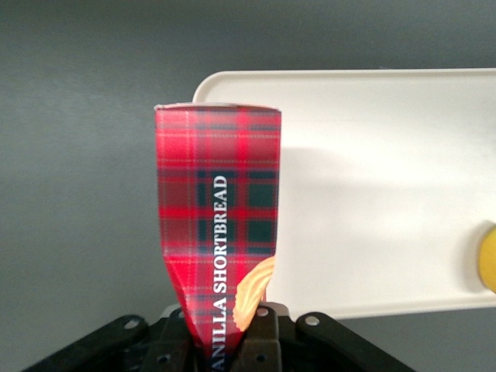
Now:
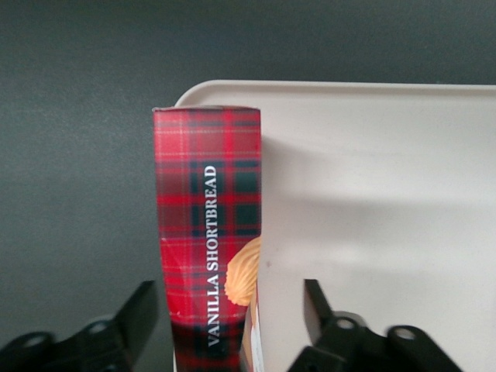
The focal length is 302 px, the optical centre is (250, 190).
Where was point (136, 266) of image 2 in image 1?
hidden
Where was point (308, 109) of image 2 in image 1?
[288, 89]
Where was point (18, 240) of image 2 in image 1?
[90, 187]
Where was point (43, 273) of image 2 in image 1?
[109, 210]
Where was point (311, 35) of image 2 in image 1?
[289, 35]
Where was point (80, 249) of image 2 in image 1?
[133, 192]
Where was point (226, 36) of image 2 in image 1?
[229, 38]
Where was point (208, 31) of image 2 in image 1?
[216, 35]
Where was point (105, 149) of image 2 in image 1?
[147, 122]
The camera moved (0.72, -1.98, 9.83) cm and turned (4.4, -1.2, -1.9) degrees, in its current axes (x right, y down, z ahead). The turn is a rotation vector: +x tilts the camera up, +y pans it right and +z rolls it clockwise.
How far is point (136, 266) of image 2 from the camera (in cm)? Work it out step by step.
Match in image 1: hidden, so can't triangulate
Depth ~ 21.9 cm
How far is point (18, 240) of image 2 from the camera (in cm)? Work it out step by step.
Match in image 1: (90, 187)
Lens distortion: small
With the camera's turn undone = (90, 187) rotated by (-4.4, 1.2, 1.9) degrees = (98, 205)
Disparity in x = 98 - 18 = 80 px
Pixels from centre = 98 - 250 = -152 px
Depth = (focal length * move right - pixels from centre * move ahead) / disparity = (302 * 0.72 - (-152) * 9.83) / 80 = (217.44 - (-1494.16)) / 80 = 1711.6 / 80 = 21.4 cm
